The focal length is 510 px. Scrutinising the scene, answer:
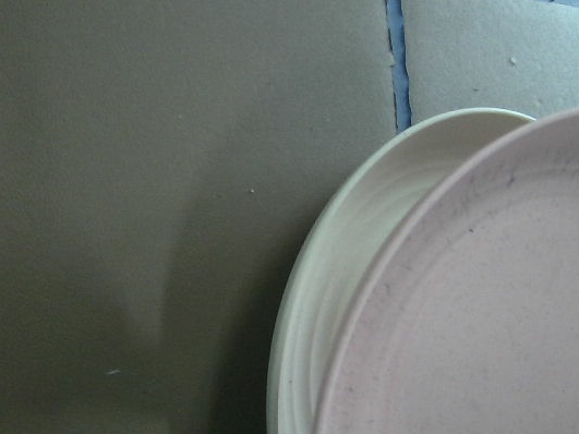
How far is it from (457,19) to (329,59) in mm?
83

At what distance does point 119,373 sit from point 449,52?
8.23 inches

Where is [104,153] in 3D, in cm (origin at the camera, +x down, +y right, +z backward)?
(-2.2, -6.4, -17.4)

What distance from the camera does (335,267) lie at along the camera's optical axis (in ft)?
0.686

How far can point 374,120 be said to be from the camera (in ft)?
0.755

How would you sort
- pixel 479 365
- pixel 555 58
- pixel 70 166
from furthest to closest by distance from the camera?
pixel 555 58 → pixel 479 365 → pixel 70 166

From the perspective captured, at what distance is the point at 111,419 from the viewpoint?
0.573 feet

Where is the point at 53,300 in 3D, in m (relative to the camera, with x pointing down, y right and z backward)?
(0.027, -0.078, -0.166)

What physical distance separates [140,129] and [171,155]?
1.4 cm

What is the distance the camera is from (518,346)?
0.200 meters

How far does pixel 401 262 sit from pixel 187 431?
10.0cm

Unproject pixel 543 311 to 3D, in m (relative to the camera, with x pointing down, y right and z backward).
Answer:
(0.037, 0.101, -0.204)

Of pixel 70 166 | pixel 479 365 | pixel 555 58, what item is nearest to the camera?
pixel 70 166

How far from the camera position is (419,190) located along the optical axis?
0.228m

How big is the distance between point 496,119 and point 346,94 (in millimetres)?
69

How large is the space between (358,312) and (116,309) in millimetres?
84

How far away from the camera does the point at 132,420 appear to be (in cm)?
17.8

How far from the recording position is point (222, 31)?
0.195 metres

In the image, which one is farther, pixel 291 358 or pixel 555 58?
pixel 555 58

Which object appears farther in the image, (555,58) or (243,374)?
(555,58)

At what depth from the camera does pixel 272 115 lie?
0.205 m

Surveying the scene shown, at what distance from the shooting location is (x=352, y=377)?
6.97 inches

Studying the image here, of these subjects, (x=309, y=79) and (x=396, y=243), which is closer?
(x=396, y=243)
